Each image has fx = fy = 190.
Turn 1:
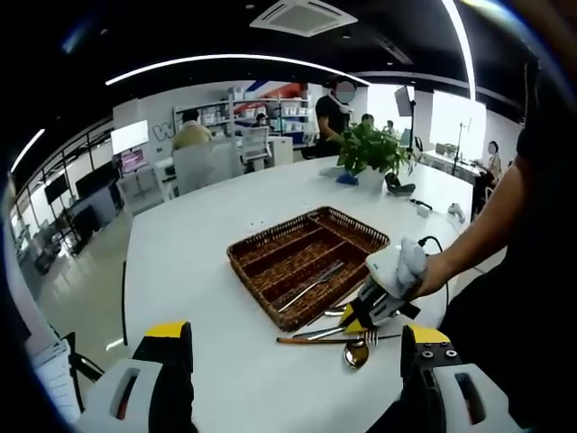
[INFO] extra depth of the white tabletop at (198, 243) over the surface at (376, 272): 31cm.
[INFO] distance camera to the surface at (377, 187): 85cm.
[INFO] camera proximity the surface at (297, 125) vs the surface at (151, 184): The surface at (151, 184).
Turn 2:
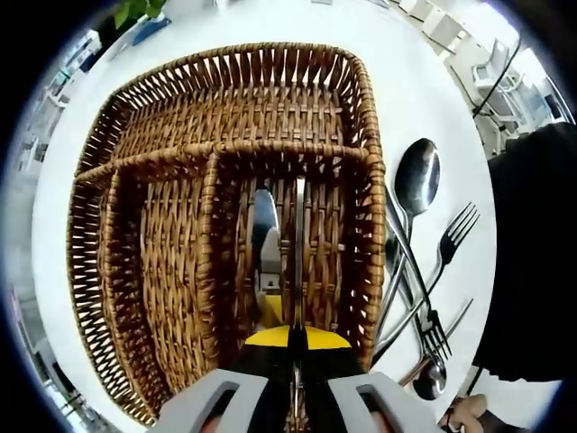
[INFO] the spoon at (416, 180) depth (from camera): 12cm.
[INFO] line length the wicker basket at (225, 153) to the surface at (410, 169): 13cm.
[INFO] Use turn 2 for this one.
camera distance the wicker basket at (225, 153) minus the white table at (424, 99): -6cm.
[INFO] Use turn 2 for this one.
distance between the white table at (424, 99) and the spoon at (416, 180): 13cm.
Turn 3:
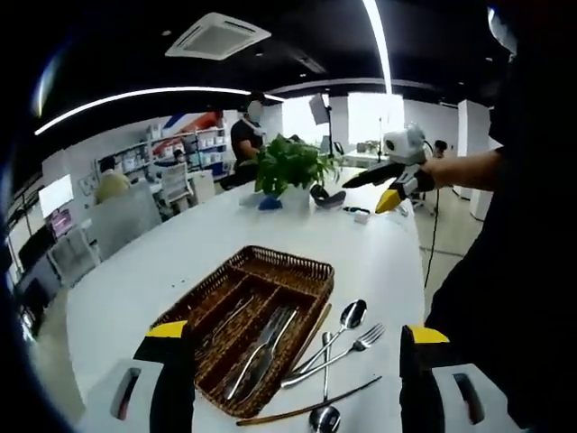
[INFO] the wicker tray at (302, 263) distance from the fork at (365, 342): 23cm.
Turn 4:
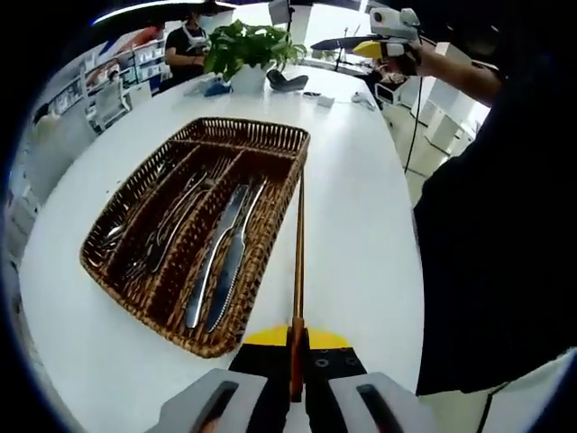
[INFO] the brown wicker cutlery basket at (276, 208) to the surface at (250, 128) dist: 23cm.
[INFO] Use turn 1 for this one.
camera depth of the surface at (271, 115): 347cm.
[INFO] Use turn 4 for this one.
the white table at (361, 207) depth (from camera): 29cm.
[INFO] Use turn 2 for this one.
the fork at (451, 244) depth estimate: 14cm.
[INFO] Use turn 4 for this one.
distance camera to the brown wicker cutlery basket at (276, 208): 20cm.
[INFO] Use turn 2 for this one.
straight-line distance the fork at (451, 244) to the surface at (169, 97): 31cm.
